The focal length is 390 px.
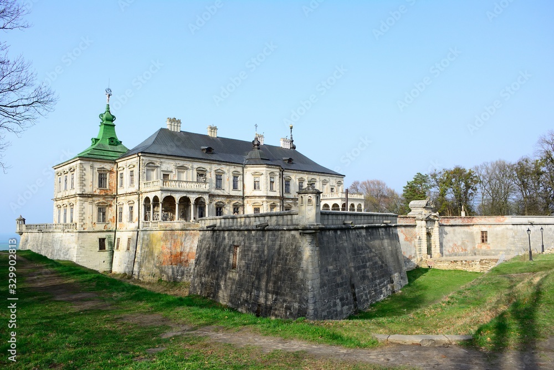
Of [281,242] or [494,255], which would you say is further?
[494,255]

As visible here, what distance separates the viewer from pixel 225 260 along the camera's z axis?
2033 cm

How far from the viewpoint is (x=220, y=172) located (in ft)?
131

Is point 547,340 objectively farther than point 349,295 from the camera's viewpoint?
No

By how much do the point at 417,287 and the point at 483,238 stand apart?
17190 millimetres

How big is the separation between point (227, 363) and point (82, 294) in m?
12.1

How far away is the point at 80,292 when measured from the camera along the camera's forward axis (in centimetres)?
1834

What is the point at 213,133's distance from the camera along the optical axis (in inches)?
1734

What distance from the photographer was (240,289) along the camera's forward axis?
18.5 meters

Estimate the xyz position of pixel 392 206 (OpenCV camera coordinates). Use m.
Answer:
(22.59, 4.23, 76.75)

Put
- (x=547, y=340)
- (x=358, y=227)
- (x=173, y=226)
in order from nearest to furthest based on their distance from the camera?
1. (x=547, y=340)
2. (x=358, y=227)
3. (x=173, y=226)

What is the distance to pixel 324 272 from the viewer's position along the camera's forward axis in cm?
1570

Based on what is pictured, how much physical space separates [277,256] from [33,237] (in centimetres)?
3749

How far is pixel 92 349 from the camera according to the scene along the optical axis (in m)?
9.06

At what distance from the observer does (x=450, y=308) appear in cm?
1370

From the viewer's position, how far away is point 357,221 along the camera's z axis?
1978 centimetres

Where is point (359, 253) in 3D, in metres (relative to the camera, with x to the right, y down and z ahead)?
(3.99, 3.30, 19.03)

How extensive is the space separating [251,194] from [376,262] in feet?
73.0

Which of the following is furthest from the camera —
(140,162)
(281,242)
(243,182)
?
(243,182)

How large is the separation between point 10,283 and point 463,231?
3549 centimetres

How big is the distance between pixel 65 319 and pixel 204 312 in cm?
437

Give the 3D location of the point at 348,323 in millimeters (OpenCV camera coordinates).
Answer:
(2124, 4100, 11617)

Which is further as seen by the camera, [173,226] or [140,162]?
[140,162]
